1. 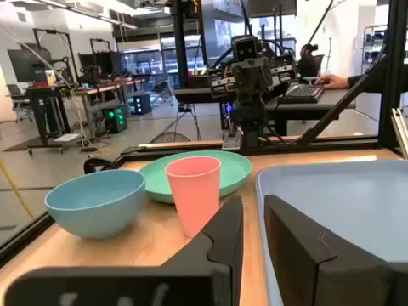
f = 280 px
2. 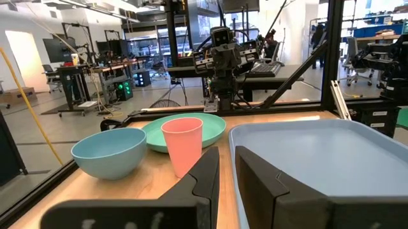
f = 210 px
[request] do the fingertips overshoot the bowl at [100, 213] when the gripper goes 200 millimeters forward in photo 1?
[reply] no
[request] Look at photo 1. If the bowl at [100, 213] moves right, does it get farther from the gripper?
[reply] no
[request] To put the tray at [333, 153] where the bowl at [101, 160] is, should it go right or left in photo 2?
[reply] left
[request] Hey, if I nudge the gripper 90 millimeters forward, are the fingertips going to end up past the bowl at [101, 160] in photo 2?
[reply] no
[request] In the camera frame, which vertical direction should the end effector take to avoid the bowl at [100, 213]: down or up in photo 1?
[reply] up
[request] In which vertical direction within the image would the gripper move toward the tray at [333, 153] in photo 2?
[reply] down
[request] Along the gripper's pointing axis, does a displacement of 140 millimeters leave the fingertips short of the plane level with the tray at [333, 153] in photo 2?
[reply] yes
